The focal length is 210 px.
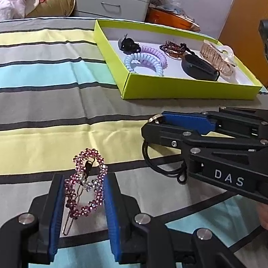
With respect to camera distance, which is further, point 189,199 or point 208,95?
point 208,95

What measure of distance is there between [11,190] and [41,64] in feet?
0.53

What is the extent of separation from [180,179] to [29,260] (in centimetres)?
14.4

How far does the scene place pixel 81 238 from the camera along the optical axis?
4.91 inches

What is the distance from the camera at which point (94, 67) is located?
24.6cm

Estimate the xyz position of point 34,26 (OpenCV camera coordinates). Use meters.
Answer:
(-0.158, -0.182, 0.282)

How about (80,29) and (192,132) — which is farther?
(80,29)

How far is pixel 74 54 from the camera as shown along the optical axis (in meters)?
0.25

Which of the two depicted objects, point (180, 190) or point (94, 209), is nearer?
point (94, 209)

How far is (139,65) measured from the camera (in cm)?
27.6

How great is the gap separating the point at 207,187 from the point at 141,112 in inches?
4.06

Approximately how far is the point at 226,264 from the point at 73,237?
101 mm

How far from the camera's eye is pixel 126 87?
212mm

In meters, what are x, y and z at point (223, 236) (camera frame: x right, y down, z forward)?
(0.086, 0.090, 0.159)

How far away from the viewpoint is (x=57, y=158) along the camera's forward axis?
15.6 cm

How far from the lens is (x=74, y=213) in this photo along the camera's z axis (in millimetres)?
122

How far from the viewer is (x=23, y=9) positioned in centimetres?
49.6
